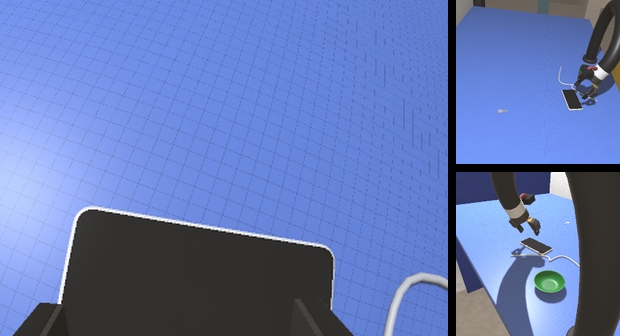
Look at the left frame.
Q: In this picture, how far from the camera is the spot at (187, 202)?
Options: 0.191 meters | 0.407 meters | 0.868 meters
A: 0.191 meters
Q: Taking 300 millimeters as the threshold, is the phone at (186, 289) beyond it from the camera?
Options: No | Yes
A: No
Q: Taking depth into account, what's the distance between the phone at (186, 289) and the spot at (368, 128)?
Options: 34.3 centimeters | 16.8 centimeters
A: 16.8 centimeters
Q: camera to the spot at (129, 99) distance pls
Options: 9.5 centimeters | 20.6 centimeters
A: 20.6 centimeters
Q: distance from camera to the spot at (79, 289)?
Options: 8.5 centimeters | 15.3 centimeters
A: 15.3 centimeters
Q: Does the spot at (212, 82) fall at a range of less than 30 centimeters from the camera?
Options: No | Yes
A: Yes
